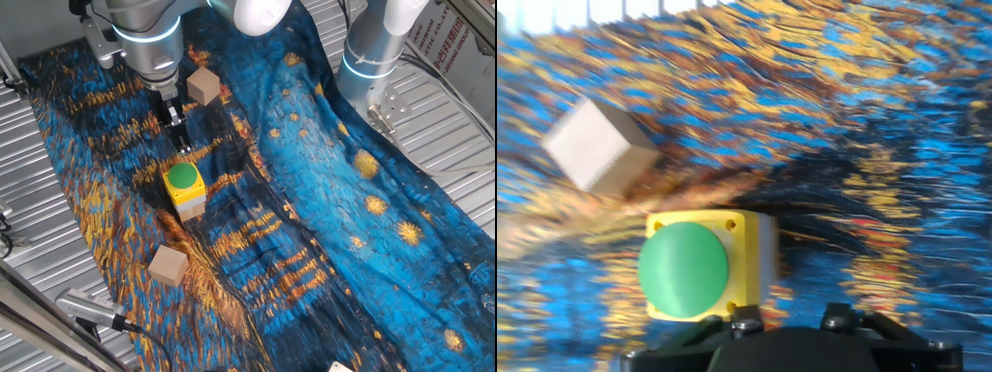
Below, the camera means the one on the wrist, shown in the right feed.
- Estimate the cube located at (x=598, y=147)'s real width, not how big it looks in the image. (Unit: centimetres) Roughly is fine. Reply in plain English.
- For the cube located at (x=598, y=147), the width is 8 centimetres.
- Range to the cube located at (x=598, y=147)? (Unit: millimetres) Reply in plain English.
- The estimated depth of the cube located at (x=598, y=147) from the camera is 403 millimetres.
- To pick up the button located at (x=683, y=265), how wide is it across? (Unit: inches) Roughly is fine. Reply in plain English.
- The button located at (x=683, y=265) has a width of 2 inches.
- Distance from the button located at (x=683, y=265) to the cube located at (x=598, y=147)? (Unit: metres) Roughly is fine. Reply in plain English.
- The actual distance between the cube located at (x=598, y=147) and the button located at (x=683, y=265) is close to 0.17 metres.
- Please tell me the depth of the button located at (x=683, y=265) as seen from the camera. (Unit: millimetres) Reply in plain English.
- Along the camera's viewing axis, the button located at (x=683, y=265) is 291 millimetres out.
